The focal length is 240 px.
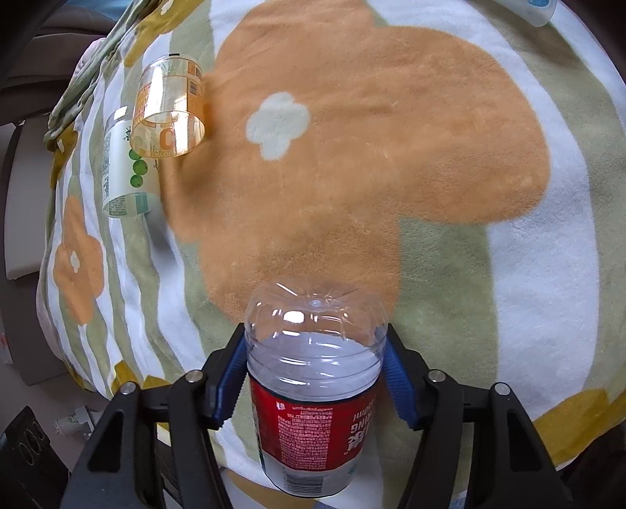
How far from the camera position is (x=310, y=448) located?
85mm

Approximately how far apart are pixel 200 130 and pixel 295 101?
3.14 inches

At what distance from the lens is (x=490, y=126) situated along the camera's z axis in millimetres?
74

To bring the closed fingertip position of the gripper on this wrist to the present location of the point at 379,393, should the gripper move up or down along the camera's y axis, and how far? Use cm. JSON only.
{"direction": "down", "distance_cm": 3.8}

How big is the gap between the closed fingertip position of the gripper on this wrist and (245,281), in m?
0.058

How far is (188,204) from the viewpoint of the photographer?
17.2cm

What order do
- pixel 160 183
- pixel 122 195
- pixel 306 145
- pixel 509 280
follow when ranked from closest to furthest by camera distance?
1. pixel 509 280
2. pixel 306 145
3. pixel 122 195
4. pixel 160 183

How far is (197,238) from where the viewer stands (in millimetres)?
171

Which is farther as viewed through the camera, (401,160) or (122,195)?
(122,195)

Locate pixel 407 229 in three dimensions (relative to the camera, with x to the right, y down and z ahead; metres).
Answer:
(0.044, -0.017, 0.104)

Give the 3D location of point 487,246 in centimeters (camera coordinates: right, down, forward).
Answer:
(7.8, -1.0, 8.6)

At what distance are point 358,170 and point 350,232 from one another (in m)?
0.032

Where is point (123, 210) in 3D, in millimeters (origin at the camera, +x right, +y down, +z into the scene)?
(-190, -57, 180)

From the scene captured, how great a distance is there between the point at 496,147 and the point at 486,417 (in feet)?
0.369

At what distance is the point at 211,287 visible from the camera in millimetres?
170

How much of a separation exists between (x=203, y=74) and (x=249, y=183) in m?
0.135

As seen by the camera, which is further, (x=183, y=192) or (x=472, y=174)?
(x=183, y=192)

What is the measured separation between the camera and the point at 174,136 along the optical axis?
0.488ft

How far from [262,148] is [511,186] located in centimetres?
13.8

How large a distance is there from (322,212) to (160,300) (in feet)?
0.661

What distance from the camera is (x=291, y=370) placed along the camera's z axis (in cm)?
8.6

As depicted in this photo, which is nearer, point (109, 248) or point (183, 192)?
point (183, 192)

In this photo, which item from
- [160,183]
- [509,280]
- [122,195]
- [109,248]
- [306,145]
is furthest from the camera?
[109,248]

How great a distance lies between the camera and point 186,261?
0.183 meters

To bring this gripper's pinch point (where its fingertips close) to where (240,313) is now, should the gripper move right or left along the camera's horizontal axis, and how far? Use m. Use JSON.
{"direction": "left", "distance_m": 0.052}

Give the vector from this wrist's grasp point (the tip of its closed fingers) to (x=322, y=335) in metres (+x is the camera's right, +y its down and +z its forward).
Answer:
(0.003, -0.010, -0.037)

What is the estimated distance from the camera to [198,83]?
0.432 ft
